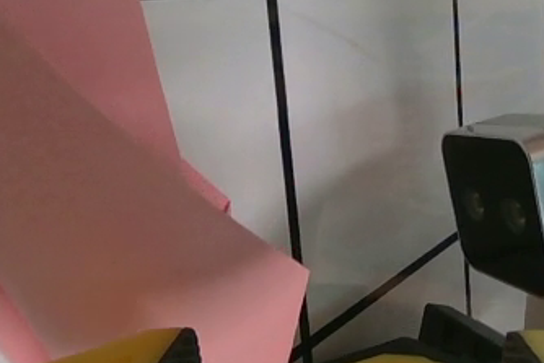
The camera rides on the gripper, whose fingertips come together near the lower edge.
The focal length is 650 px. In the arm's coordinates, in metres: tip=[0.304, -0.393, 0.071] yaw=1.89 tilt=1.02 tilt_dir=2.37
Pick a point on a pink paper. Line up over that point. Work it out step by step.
Pink paper: at (90, 227)
Going straight down, the gripper lands at: (158, 302)
Offset right in the picture ≈ -0.009 m
Offset up in the picture ≈ 0.015 m
Picture right, in the arm's axes = (cos(yaw), sin(yaw)) = (cos(1.89), sin(1.89)) = (-0.314, 0.949)
Picture up, in the arm's axes = (-sin(yaw), cos(yaw)) = (-0.949, -0.314)
Move = offset right × picture right + offset up × picture up = -0.009 × (-0.314, 0.949) + 0.015 × (-0.949, -0.314) = (-0.011, -0.013) m
Goal = tip + move = (0.304, -0.393) + (-0.011, -0.013) = (0.293, -0.406) m
Distance to move = √((-0.011)² + (-0.013)²) = 0.017 m
Lined up to begin with (within 0.02 m)? 0.017 < 0.02, so yes
